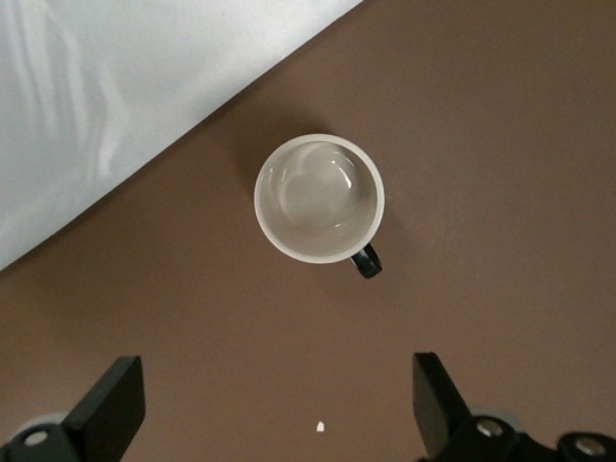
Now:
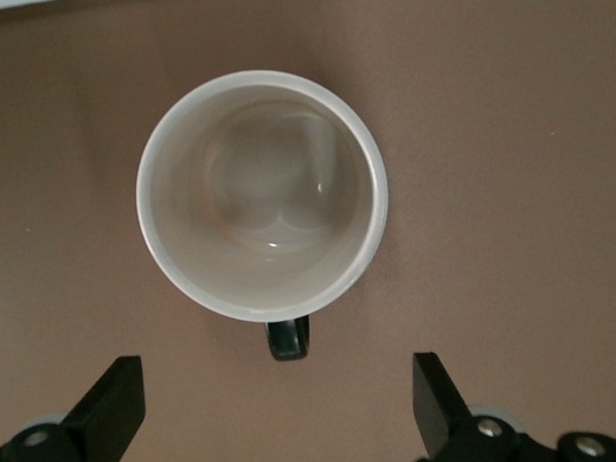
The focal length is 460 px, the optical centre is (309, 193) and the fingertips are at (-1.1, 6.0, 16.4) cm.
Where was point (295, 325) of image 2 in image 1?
[367, 255]
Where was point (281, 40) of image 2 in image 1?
[283, 115]
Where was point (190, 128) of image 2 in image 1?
[266, 186]
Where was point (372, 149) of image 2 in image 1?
[359, 151]
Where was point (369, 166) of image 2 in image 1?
[362, 160]
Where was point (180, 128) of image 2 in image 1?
[263, 189]
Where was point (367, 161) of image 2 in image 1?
[361, 158]
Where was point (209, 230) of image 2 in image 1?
[299, 232]
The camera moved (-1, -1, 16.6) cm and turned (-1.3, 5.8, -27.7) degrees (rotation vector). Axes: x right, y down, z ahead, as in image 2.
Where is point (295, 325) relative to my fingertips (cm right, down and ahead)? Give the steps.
Same point in image 1: (367, 255)
Lens distortion: small
Corrected for the turn = (367, 255) rotated by (1.3, -5.8, 27.7) degrees = (289, 253)
Disparity in y = 253 - 325 = -72 px
Pixels from centre = 253 - 193 = 60 px
Depth = (focal length * move down - pixels from centre * move ahead) / disparity = (460 * (-1) - 60 * 16.6) / (-72) = (-460 - 996) / (-72) = -1456 / (-72) = 20.2 cm
Right of the camera = (x - centre x) * depth / focal length = (295 - 309) * 20.2 / 460 = -0.6 cm
Down from the camera = (y - centre y) * depth / focal length = (325 - 193) * 20.2 / 460 = 5.8 cm
From the fingertips = (right, down, depth) - fingertips = (-0.6, 5.8, 20.2) - (-1.1, 6.0, 16.4) = (0.5, -0.2, 3.8) cm
Between the fingers? no
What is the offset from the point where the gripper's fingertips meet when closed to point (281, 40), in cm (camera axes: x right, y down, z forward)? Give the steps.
Same point in image 1: (283, 115)
Lens distortion: small
Corrected for the turn = (283, 115) rotated by (1.3, -5.8, 27.7) degrees = (280, 90)
Disparity in y = 90 - 40 = 50 px
Pixels from centre = 90 - 193 = -103 px
Depth = (focal length * move down - pixels from centre * move ahead) / disparity = (460 * (-1) - (-103) * 16.6) / 50 = (-460 - (-1709.8)) / 50 = 1249.8 / 50 = 25.0 cm
Right of the camera = (x - centre x) * depth / focal length = (281 - 309) * 25.0 / 460 = -1.5 cm
Down from the camera = (y - centre y) * depth / focal length = (40 - 193) * 25.0 / 460 = -8.3 cm
From the fingertips = (right, down, depth) - fingertips = (-1.5, -8.3, 25.0) - (-1.1, 6.0, 16.4) = (-0.4, -14.3, 8.6) cm
Between the fingers? no
